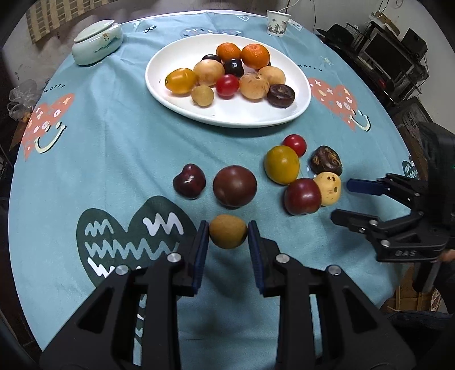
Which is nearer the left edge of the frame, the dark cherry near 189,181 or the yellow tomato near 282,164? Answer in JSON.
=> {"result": "the dark cherry"}
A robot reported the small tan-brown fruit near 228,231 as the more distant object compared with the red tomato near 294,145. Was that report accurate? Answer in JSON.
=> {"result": "no"}
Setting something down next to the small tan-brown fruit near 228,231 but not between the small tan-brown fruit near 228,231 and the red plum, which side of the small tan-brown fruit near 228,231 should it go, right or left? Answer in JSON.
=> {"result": "left"}
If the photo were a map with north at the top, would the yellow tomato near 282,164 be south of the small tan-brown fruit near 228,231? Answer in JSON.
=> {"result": "no"}
